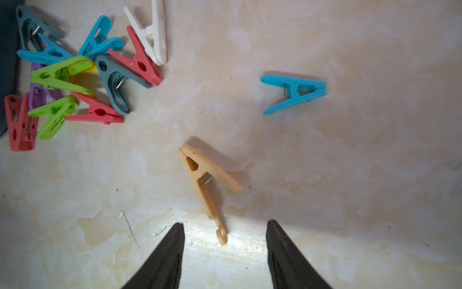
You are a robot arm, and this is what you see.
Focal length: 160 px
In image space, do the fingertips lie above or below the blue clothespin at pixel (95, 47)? below
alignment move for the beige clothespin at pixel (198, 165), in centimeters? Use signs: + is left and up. 2.6, 0.9
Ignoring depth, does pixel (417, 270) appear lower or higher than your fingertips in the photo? lower
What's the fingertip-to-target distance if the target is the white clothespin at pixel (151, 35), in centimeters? 16.5
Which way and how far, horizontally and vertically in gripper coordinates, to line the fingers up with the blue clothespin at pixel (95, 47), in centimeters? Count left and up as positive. 12.8, 9.4
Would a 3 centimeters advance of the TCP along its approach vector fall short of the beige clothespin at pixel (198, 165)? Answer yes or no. yes
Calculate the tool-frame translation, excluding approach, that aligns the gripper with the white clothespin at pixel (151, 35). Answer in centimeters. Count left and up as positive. 7.0, 10.3
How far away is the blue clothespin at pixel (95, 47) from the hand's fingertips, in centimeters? 19.4
